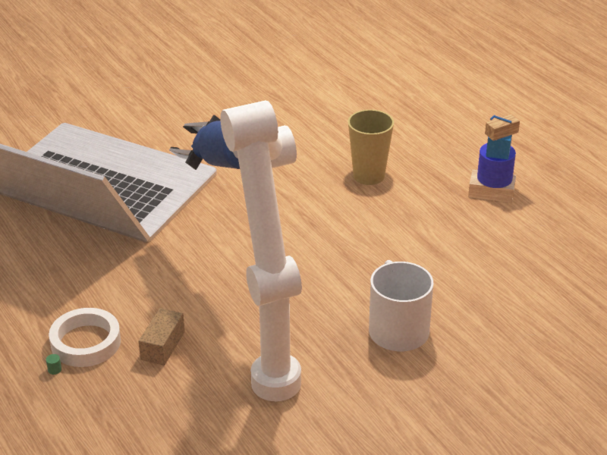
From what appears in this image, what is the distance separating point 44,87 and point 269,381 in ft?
3.152

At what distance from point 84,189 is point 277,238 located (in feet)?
1.411

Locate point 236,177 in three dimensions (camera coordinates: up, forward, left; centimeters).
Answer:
(8.7, 212.2, 11.7)

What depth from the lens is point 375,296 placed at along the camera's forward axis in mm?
1738

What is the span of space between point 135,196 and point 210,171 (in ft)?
0.475

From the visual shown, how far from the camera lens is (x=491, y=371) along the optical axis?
1738 mm

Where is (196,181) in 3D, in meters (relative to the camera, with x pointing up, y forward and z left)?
(0.079, 2.093, 0.183)

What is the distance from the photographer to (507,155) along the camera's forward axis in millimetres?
2012

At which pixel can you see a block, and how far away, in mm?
[501, 127], 1985 mm

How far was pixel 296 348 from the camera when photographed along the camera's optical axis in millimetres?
1778

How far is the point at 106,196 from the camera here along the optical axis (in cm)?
184.8

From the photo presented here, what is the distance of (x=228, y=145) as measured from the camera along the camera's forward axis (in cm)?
153.7

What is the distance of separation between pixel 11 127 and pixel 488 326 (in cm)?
98.6

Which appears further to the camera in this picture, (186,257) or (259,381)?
(186,257)

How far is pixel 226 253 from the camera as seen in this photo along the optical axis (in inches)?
76.94

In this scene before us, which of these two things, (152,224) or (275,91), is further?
(275,91)

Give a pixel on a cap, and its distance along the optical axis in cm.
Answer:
(53, 364), 172.4 cm

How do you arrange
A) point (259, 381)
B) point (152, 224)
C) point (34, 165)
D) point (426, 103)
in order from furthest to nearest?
point (426, 103) > point (152, 224) > point (34, 165) > point (259, 381)

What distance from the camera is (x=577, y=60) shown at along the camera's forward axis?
244.4 cm
